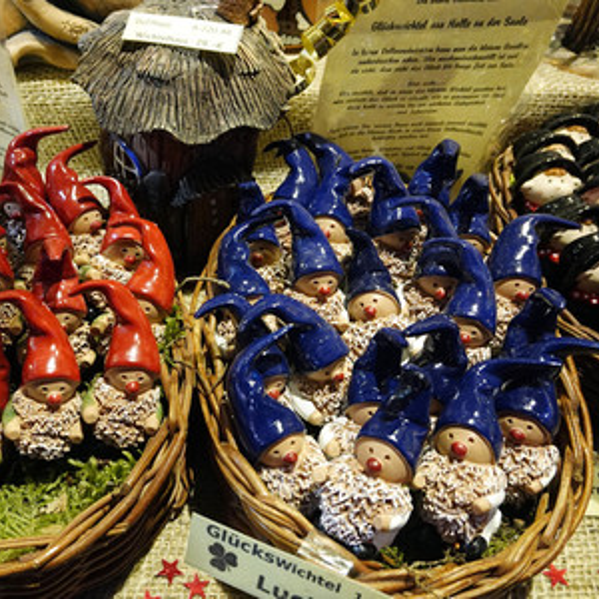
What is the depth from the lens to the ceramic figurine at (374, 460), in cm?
26.5
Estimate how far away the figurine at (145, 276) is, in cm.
34.0
